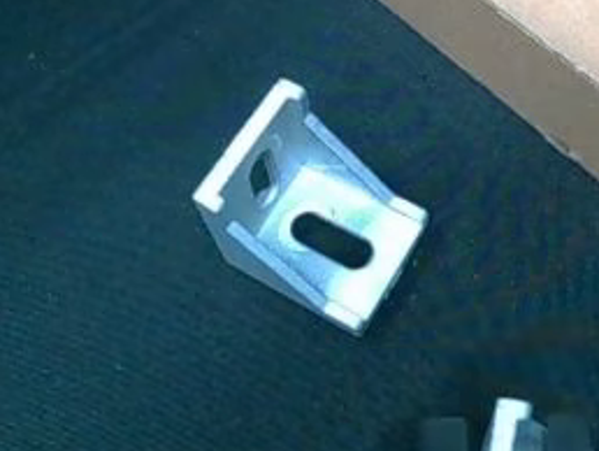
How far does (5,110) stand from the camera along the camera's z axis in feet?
0.860

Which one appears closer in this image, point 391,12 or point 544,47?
point 544,47

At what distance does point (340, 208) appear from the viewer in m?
0.233

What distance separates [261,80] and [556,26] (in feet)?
0.282

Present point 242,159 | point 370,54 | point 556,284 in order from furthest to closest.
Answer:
point 370,54 → point 556,284 → point 242,159

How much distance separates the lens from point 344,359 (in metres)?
0.225

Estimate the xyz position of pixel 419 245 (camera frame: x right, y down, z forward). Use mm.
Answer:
(31, 5, 234)

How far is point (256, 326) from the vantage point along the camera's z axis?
0.758 feet

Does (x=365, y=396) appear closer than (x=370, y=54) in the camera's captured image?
Yes

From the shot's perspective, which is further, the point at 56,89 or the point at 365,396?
the point at 56,89

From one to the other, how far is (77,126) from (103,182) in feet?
0.063

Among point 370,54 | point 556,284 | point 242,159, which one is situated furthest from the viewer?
point 370,54

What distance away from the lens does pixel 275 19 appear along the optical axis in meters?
0.266

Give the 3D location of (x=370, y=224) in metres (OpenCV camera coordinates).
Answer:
(0.018, 0.000, 0.231)

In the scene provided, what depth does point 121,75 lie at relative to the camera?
0.863 ft

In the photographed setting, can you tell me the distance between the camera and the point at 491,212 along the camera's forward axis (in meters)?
0.236

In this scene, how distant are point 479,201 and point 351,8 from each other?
7.1 centimetres

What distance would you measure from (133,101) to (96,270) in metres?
0.049

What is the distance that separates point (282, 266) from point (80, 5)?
11.1 cm

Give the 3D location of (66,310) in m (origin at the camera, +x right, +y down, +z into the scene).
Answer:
(-0.056, 0.020, 0.238)

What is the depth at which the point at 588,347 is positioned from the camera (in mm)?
220

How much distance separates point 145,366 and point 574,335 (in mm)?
104

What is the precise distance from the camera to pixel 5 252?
0.805 ft
